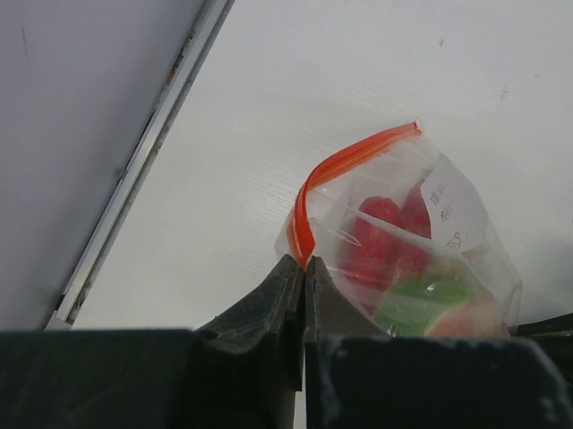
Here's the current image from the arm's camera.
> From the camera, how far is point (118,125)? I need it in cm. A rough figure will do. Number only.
36
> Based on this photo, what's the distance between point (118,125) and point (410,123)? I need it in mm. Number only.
259
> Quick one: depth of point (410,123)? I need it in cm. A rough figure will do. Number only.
34
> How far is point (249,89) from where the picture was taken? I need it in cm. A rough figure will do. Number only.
36
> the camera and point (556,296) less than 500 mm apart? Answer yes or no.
yes
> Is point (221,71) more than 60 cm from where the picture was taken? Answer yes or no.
no
